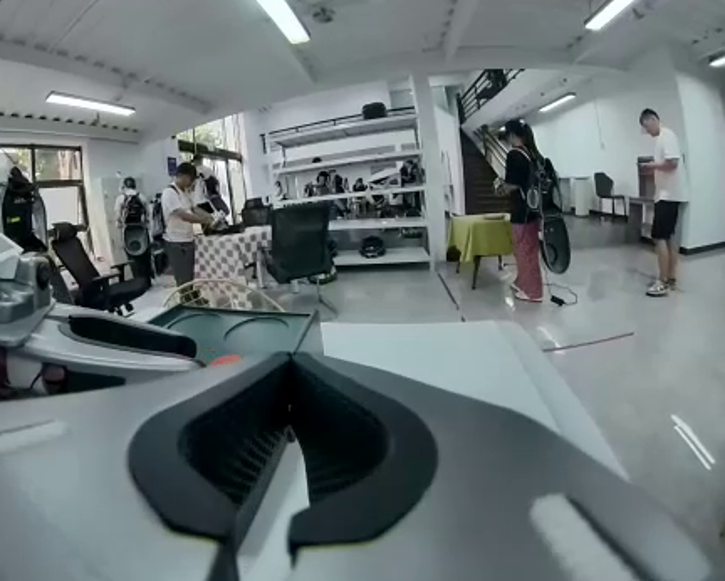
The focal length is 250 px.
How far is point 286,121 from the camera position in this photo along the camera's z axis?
4.852 m

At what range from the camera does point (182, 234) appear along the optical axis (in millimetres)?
2059

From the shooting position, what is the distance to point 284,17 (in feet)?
4.051

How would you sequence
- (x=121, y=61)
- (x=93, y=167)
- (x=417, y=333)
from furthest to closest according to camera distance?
(x=93, y=167) > (x=121, y=61) > (x=417, y=333)

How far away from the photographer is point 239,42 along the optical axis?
1.740m

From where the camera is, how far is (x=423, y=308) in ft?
7.972

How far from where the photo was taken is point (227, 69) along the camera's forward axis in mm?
2215

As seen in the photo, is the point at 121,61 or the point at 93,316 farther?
the point at 121,61

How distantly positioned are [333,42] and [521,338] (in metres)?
3.568

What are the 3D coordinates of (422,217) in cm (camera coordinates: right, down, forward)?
(90.7, -104.2, 372.6)

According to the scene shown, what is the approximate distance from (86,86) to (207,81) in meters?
1.746

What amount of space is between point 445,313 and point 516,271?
1.431 meters

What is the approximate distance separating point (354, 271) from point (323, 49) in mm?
3000

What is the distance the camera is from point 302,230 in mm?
1895

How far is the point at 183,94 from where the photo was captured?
8.131 feet

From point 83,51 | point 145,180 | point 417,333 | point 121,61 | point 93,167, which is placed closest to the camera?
point 417,333

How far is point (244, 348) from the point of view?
0.278m

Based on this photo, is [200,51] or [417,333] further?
[200,51]

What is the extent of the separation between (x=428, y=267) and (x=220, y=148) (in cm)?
489.6

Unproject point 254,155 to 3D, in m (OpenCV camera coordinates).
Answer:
(-2.392, -3.073, 4.889)

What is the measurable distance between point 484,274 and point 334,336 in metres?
3.023

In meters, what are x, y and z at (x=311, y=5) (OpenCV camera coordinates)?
(-0.294, -2.659, 1.468)
